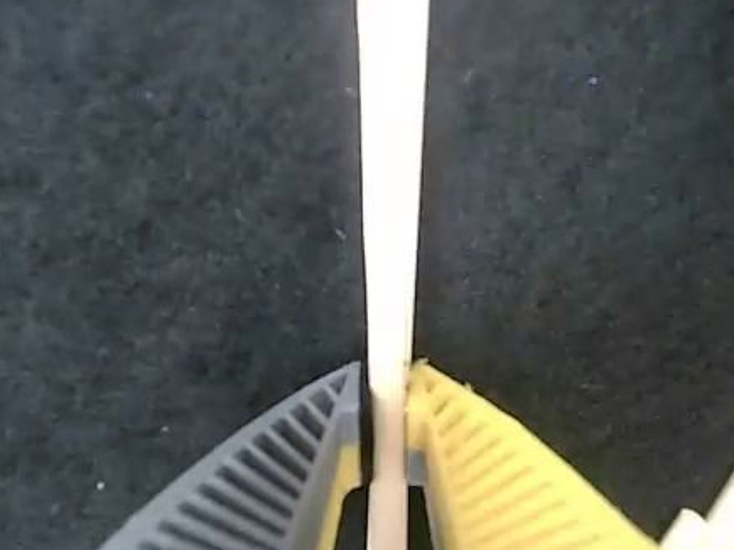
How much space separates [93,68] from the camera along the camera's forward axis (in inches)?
4.03

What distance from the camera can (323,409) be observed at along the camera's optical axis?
0.114 m

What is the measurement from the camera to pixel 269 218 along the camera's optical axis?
109mm

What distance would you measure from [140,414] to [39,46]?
0.176 ft

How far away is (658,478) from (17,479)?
3.99 inches

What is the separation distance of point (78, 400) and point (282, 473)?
3.7 centimetres

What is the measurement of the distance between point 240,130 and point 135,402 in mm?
44

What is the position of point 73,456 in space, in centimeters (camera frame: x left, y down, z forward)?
(4.5, 2.8, 12.1)

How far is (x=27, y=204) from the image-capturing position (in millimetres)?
109

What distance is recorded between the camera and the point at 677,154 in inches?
4.15

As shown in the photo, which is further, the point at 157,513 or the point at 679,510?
the point at 679,510

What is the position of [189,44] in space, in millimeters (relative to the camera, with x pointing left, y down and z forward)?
(23, -30, 101)

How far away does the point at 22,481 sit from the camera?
4.83 inches

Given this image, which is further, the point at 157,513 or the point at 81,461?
the point at 81,461

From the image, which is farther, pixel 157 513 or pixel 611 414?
pixel 611 414

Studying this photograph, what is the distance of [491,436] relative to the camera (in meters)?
0.107

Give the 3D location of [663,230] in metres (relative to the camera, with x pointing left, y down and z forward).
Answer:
(-0.043, -0.006, 0.109)

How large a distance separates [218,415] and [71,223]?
3.5 centimetres

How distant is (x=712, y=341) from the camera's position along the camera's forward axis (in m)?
0.115

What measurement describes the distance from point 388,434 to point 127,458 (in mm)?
40

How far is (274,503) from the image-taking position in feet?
0.316
